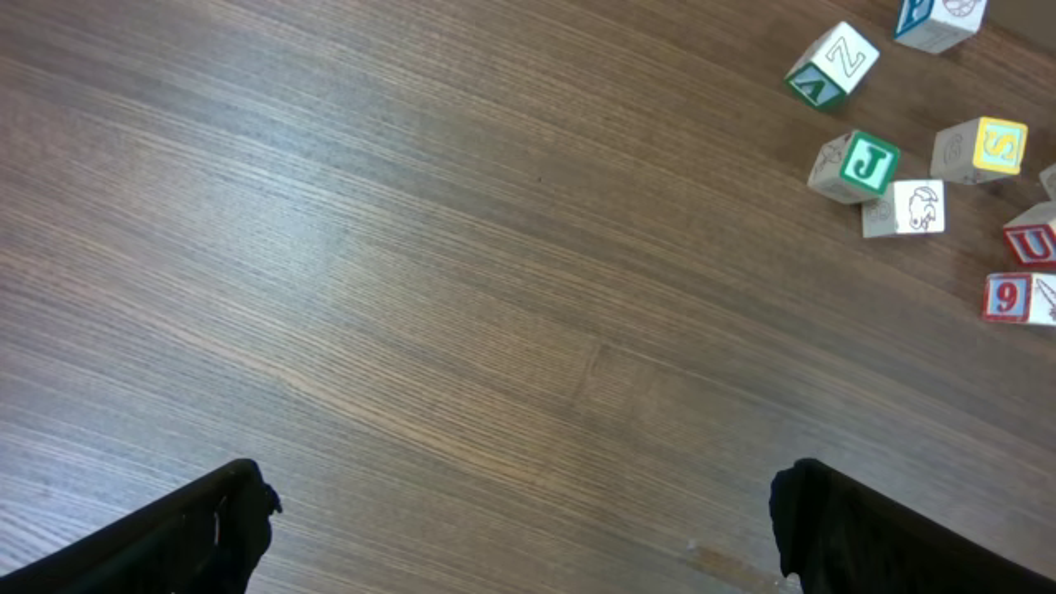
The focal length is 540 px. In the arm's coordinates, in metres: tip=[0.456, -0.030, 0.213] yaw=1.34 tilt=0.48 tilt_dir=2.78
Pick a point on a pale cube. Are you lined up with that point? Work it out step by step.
Pale cube: pixel (827, 73)
Going straight down, the gripper lands at: (500, 360)
Offset right in the picture ≈ 0.183 m
Offset up in the picture ≈ 0.168 m
Picture right, in the arm's axes = (cos(yaw), sin(yaw)) = (cos(1.34), sin(1.34)) = (0.229, 0.973)
Picture up, in the arm's axes = (-sin(yaw), cos(yaw)) = (-0.973, 0.229)
Move = offset right × picture right + offset up × picture up = 0.183 × (0.229, 0.973) + 0.168 × (-0.973, 0.229) = (-0.122, 0.217) m
Goal = tip + move = (0.456, -0.030) + (-0.122, 0.217) = (0.334, 0.187) m
Distance to move = √((-0.122)² + 0.217²) = 0.249 m
Lined up (within 0.02 m)? 0.249 ≥ 0.02, so no
